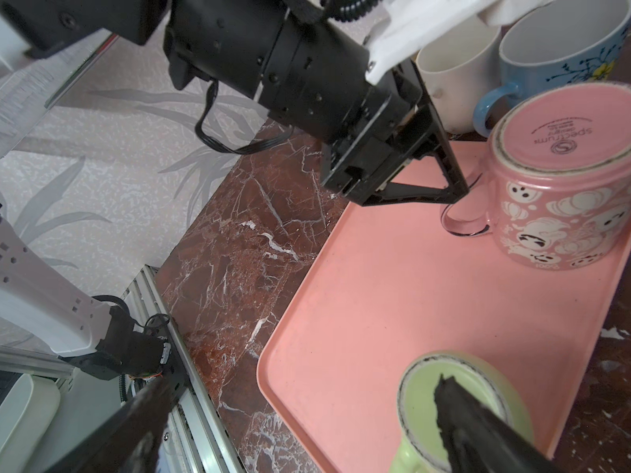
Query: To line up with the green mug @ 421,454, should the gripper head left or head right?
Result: right
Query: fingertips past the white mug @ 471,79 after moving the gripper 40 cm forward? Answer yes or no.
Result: yes
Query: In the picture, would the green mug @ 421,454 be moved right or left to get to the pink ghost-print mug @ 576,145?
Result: right
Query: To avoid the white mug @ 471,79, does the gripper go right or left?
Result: left
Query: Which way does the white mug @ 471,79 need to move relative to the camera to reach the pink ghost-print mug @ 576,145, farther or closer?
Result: closer
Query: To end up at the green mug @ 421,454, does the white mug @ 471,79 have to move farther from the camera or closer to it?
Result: closer
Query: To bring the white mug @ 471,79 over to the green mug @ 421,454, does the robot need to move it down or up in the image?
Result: down
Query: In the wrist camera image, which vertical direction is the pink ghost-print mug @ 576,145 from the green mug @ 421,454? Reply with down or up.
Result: up
